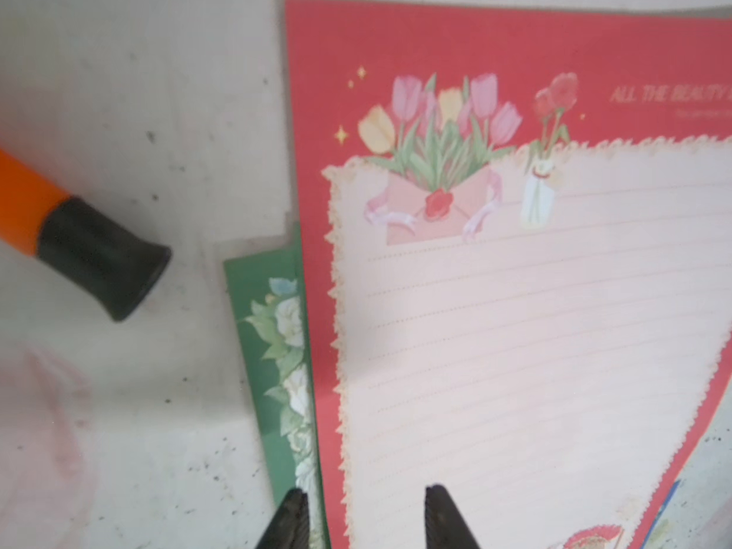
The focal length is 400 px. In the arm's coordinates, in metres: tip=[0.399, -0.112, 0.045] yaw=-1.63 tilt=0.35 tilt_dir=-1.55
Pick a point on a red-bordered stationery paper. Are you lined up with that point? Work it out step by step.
Red-bordered stationery paper: pixel (558, 176)
Where the gripper would land: (338, 433)
Error right in the picture: about 0.062 m
Error up in the picture: about 0.066 m
Picture right, in the arm's axes = (cos(yaw), sin(yaw)) = (cos(-1.63), sin(-1.63)) = (-0.059, -0.998)
Picture up, in the arm's axes = (-sin(yaw), cos(yaw)) = (0.998, -0.059)
Move = error right * picture right + error up * picture up = 0.062 * (-0.059, -0.998) + 0.066 * (0.998, -0.059) = (0.062, -0.066) m
New position = tip + move = (0.399, -0.112) + (0.062, -0.066) = (0.461, -0.178) m
Distance to move = sqrt(0.062^2 + (-0.066)^2) = 0.091 m
Lined up (within 0.02 m)? 0.091 >= 0.02, so no
